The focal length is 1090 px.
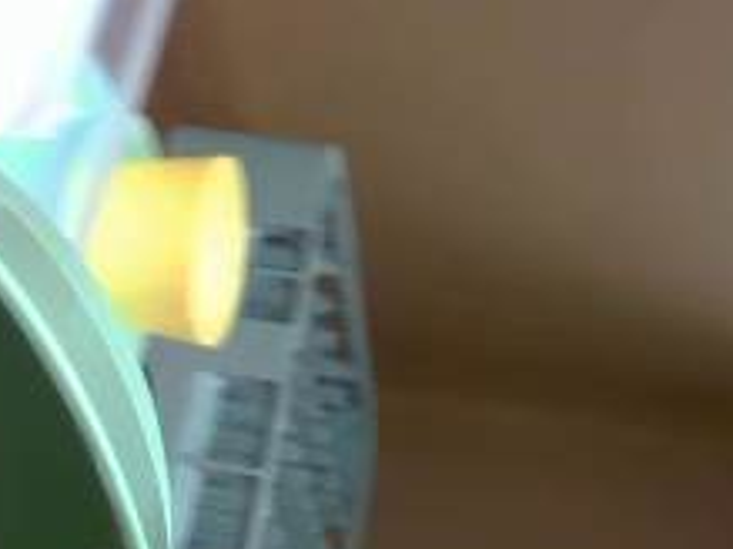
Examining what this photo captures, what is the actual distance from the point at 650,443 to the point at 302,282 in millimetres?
682

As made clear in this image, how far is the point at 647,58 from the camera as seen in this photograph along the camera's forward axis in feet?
2.39

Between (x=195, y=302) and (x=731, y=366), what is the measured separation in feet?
2.51

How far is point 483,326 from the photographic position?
1.05 meters

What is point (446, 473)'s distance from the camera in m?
1.17

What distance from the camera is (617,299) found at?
3.232 feet

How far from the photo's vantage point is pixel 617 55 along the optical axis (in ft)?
2.39

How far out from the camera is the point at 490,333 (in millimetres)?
1066

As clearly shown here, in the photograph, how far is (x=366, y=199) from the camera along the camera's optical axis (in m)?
0.90

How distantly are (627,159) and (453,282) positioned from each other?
22.6 centimetres

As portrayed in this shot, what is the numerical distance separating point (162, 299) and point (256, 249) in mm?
214

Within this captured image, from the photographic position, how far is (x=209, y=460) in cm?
55.9

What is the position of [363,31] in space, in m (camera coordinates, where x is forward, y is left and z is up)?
(0.731, 0.005, 0.162)

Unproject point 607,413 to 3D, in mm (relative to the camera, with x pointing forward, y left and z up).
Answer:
(1179, -237, -140)

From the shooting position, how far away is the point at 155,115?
2.012 ft

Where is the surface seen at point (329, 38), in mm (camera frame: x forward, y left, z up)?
(741, 27, 160)

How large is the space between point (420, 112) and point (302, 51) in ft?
0.33
